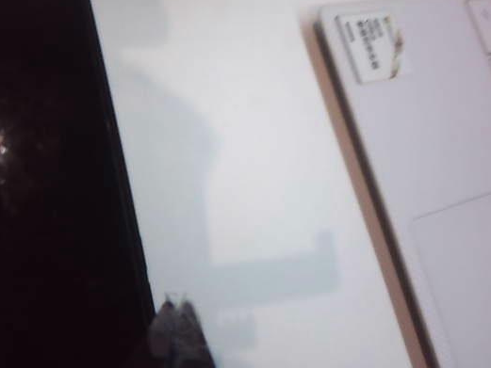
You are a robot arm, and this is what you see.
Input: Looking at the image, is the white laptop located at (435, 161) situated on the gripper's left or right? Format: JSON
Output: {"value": "right"}
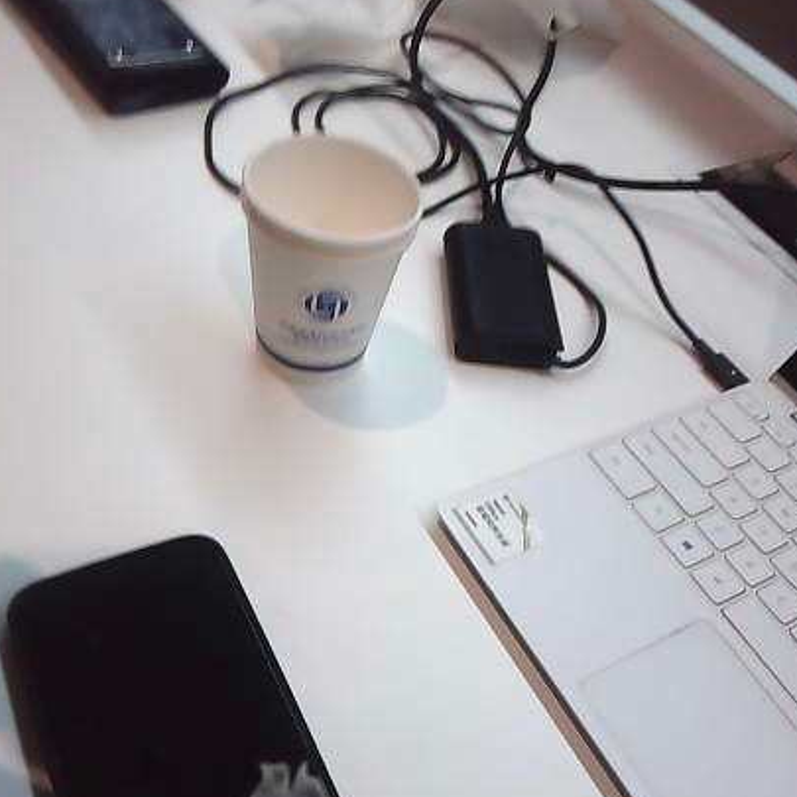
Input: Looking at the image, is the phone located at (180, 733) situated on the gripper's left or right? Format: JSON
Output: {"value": "left"}
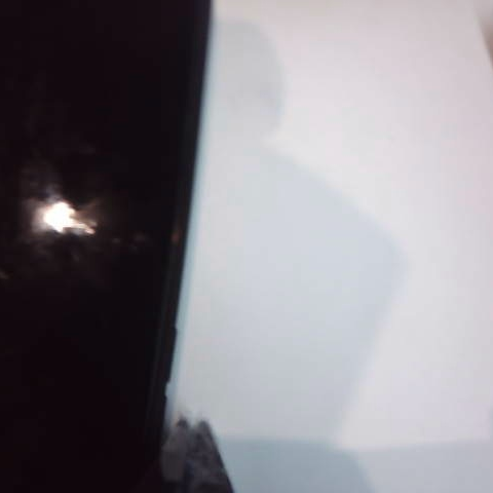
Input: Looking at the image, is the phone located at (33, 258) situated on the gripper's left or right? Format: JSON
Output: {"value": "left"}
